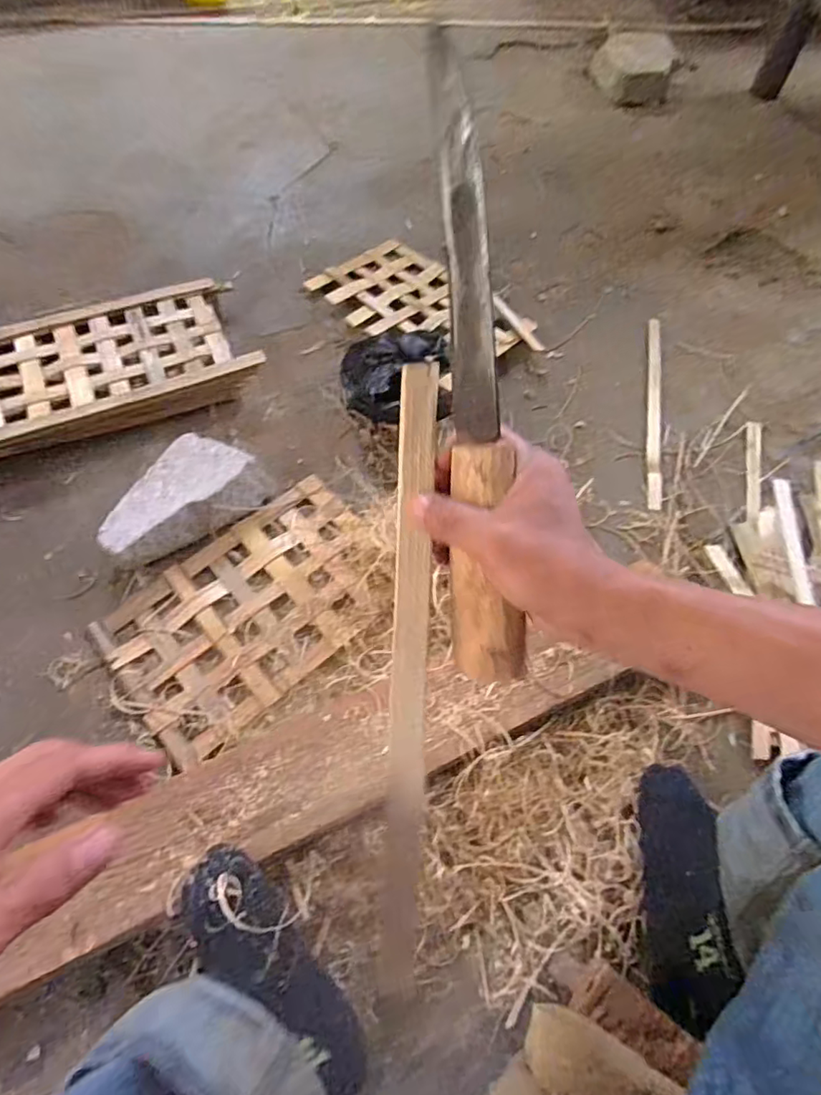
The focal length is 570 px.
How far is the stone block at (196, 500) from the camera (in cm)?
77.0
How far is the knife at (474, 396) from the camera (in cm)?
29.9
